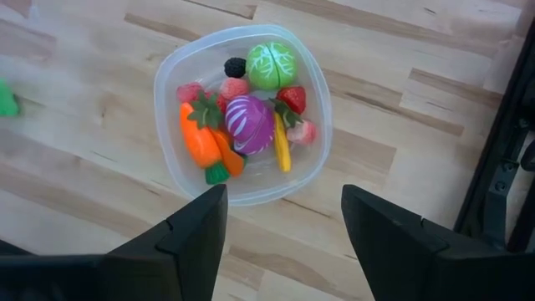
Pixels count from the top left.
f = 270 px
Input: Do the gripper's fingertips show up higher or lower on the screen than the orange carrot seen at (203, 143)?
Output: In the image, the gripper's fingertips appear lower than the orange carrot seen at (203, 143).
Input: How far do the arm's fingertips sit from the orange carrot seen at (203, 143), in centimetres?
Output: The distance from the fingertips to the orange carrot seen at (203, 143) is 18.3 centimetres.
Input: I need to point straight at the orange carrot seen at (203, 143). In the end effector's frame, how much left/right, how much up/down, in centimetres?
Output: In the tool frame, pointing the fingers straight at the orange carrot seen at (203, 143) calls for a shift of 7.4 centimetres left and 3.4 centimetres down.
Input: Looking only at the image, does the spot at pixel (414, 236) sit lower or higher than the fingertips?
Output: The spot at pixel (414, 236) is lower in the image.
